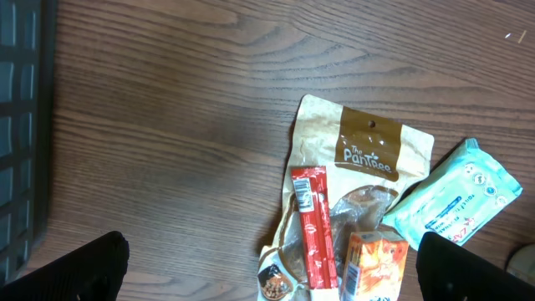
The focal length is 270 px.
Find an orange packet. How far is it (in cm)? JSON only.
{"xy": [374, 270], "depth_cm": 25.1}
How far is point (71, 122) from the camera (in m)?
0.25
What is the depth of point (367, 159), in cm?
26.8
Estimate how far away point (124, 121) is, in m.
0.26
